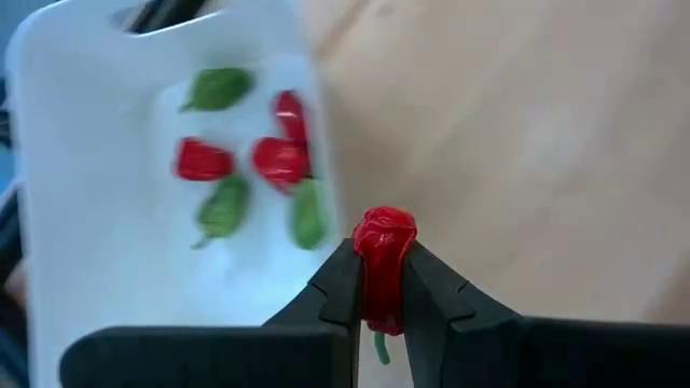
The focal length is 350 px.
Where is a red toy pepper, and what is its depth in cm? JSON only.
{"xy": [205, 161], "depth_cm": 20.7}
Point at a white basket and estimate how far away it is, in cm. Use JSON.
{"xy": [99, 79], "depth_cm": 19.0}
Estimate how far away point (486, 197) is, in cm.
19.7
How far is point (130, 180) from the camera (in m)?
0.206
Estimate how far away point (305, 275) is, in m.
0.209
